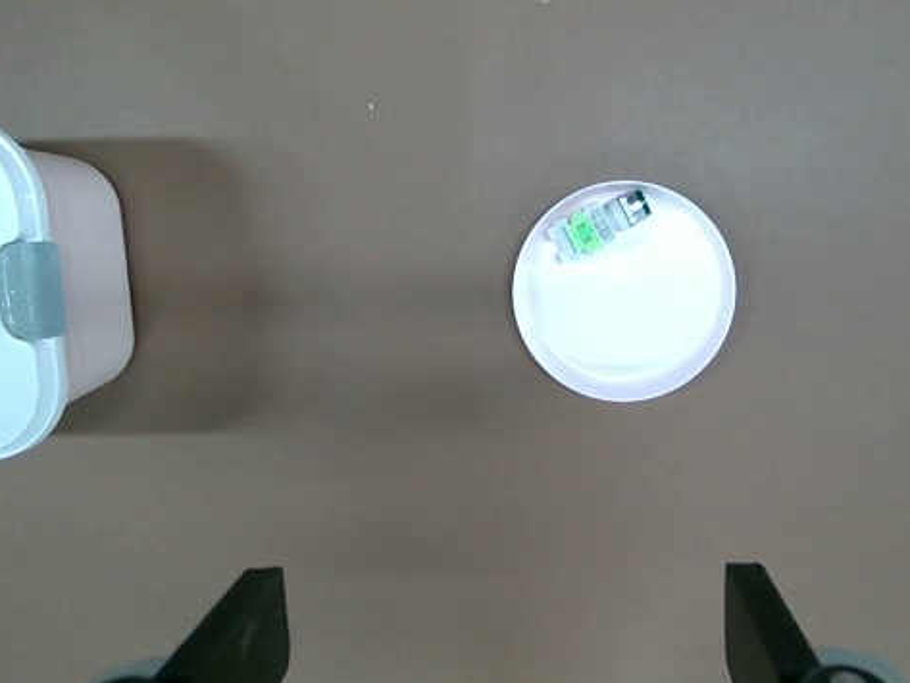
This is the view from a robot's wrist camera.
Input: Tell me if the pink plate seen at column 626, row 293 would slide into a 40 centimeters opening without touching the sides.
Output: Yes.
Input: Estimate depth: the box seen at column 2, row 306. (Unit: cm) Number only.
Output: 49
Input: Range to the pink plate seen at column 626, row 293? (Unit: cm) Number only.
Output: 63
